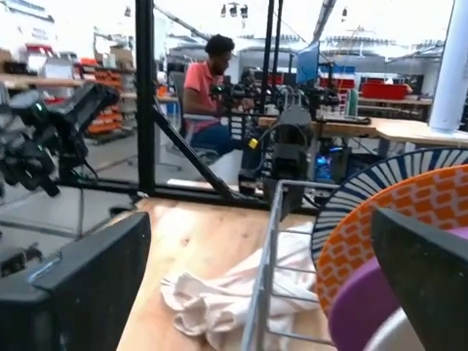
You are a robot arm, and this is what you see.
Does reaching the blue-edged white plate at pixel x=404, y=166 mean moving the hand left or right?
right
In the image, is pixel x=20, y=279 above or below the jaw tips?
below
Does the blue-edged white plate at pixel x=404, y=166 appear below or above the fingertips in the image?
above
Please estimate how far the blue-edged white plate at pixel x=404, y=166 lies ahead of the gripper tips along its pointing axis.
15.2 cm
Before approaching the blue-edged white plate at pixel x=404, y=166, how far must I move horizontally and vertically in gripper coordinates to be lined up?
right 13.5 cm, down 2.9 cm
